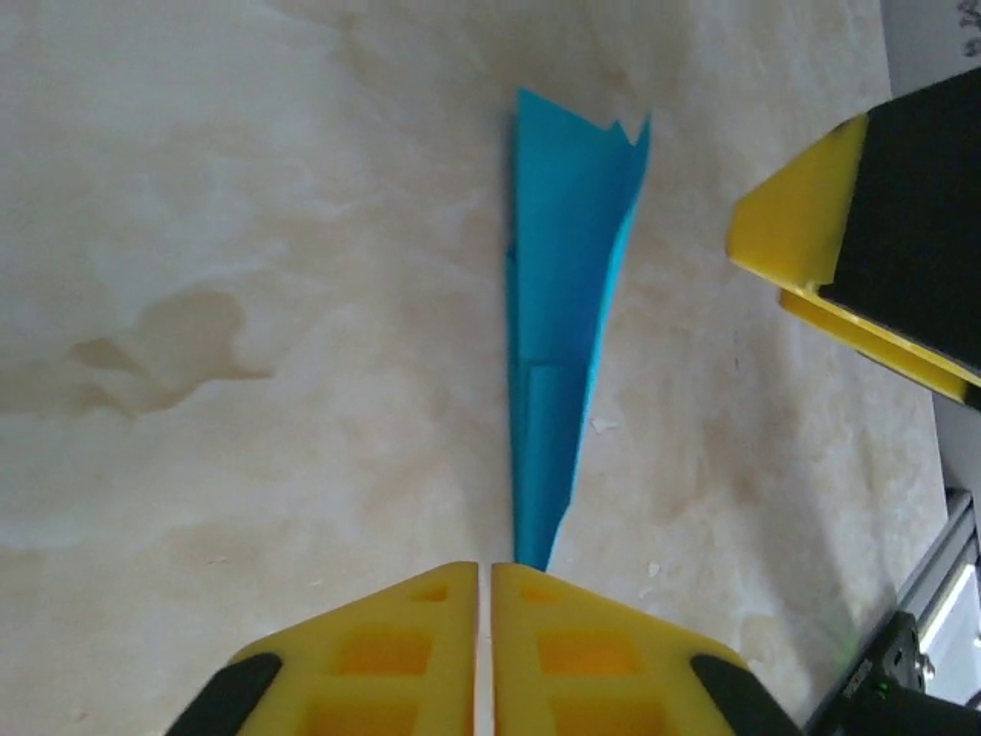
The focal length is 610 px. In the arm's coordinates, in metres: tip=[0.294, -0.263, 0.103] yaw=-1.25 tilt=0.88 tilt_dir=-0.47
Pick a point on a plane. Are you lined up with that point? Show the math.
Plane: at (560, 305)
Where the gripper would land if it went straight down: (268, 529)
Offset right in the picture: about 0.106 m
Offset up in the picture: about 0.076 m
Picture right, in the arm's axes = (cos(yaw), sin(yaw)) = (cos(-1.25), sin(-1.25)) = (0.315, -0.949)
Picture up, in the arm's axes = (-sin(yaw), cos(yaw)) = (0.949, 0.315)
Move = offset right * picture right + offset up * picture up = 0.106 * (0.315, -0.949) + 0.076 * (0.949, 0.315) = (0.106, -0.077) m
Goal = tip + move = (0.294, -0.263) + (0.106, -0.077) = (0.400, -0.340) m
Length of the move = sqrt(0.106^2 + (-0.077)^2) = 0.131 m
Lined up (within 0.02 m)? 0.131 >= 0.02, so no
